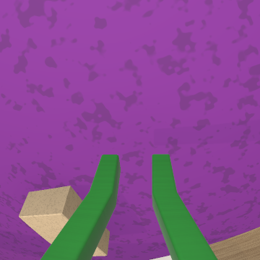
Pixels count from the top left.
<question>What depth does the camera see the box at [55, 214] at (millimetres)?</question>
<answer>151 millimetres.</answer>
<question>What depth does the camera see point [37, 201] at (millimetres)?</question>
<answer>169 millimetres.</answer>
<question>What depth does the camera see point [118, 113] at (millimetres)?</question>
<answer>130 millimetres.</answer>
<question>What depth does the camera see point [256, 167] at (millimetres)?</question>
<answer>150 millimetres.</answer>
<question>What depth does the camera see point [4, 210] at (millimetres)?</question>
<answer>212 millimetres.</answer>
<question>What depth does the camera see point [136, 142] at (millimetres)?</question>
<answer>142 millimetres.</answer>
